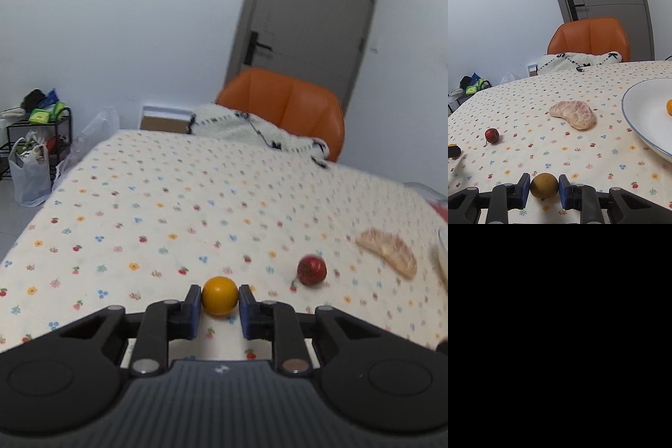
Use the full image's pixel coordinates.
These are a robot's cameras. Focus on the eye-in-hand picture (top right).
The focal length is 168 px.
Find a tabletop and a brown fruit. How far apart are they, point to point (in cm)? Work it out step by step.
Tabletop: at (585, 160), depth ≈ 19.7 cm
Brown fruit: at (544, 185), depth ≈ 12.8 cm
Gap in the image plane ≈ 5.1 cm
Depth gap = 19.7 − 12.8 = 6.9 cm
Total distance = √(gap in the image plane² + depth gap²) = √(5.1² + 6.9²) = 8.6 cm
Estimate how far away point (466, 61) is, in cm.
175.1
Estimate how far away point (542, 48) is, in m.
1.578
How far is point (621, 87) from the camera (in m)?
0.316
